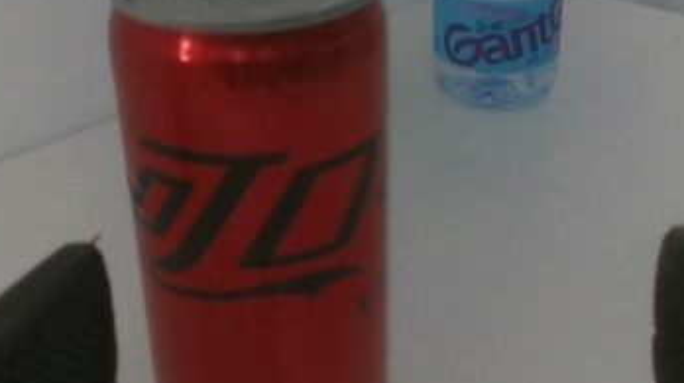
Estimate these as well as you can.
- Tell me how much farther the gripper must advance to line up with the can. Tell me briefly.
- About 6 centimetres.
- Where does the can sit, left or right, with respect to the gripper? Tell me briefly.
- left
